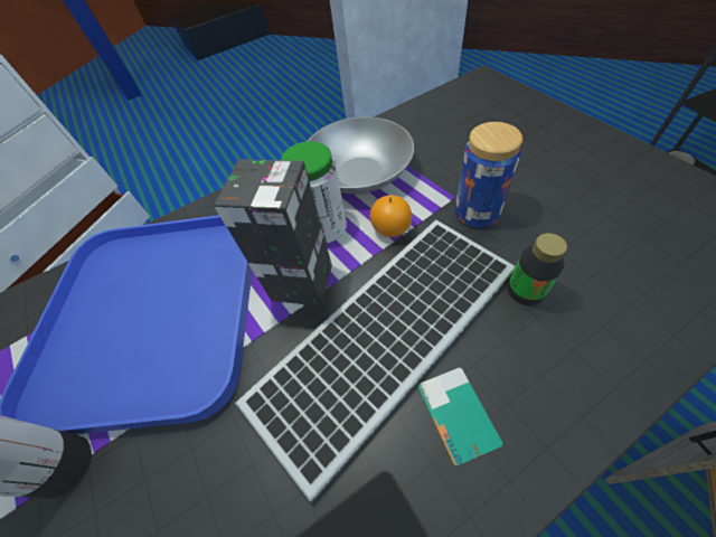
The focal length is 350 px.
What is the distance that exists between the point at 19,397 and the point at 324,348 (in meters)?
0.378

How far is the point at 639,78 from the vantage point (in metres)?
2.077

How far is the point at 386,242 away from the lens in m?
0.516

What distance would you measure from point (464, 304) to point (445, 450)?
0.163 meters

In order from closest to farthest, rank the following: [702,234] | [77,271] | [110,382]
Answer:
[110,382]
[702,234]
[77,271]

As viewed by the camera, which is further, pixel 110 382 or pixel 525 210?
pixel 525 210

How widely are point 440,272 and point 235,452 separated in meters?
0.316

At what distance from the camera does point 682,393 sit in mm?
365

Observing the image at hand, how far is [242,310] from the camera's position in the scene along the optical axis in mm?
452

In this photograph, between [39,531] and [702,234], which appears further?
[702,234]

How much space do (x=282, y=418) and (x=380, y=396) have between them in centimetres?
10.8

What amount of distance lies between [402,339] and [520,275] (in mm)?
156

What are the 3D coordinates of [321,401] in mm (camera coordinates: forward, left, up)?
(379, 39, -143)

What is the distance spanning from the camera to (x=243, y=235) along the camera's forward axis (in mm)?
361

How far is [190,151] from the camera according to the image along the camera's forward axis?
6.895ft

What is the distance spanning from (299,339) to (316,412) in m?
0.098

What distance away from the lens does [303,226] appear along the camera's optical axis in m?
0.368

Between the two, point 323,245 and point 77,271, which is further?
point 77,271

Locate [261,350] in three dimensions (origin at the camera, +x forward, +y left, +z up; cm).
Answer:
(43.9, 12.1, -10.2)

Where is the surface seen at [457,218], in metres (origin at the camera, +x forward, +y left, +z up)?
(0.531, -0.149, 0.075)

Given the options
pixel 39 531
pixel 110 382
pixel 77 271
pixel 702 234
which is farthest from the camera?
pixel 77 271

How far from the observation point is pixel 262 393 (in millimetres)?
394

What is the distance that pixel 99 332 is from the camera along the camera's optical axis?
47.1 centimetres
